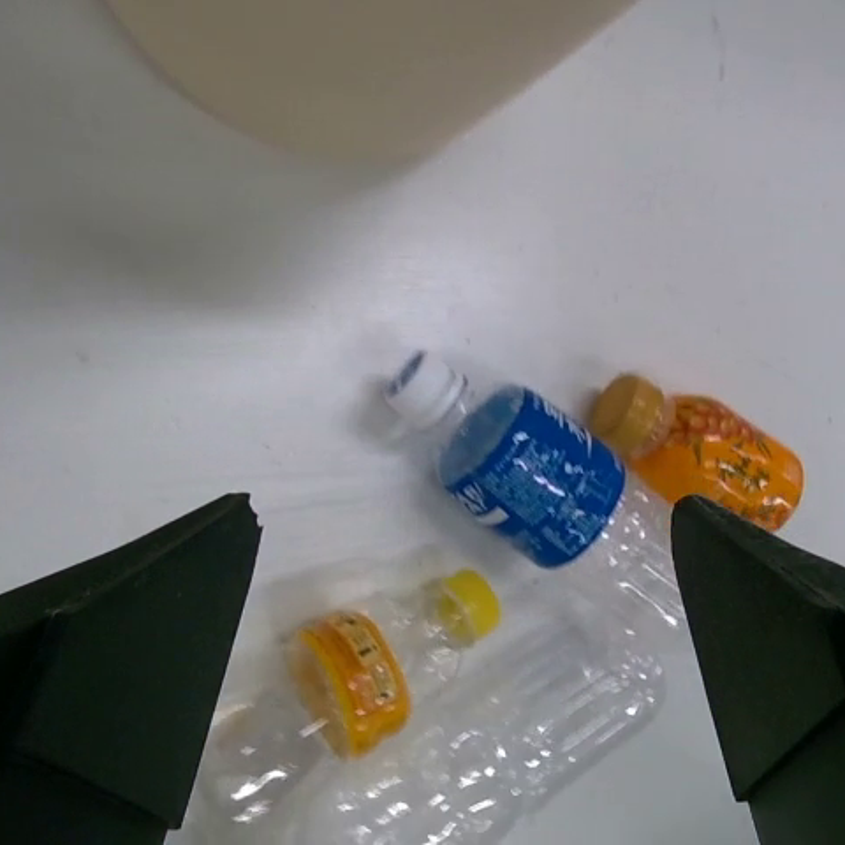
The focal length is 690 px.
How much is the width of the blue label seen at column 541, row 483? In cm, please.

Maybe 7.9 cm.

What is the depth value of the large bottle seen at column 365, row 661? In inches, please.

Approximately 10.6 in.

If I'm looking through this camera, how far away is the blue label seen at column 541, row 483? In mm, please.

Its depth is about 300 mm.

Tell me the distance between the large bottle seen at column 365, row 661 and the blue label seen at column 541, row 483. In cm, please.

Just about 10.3 cm.

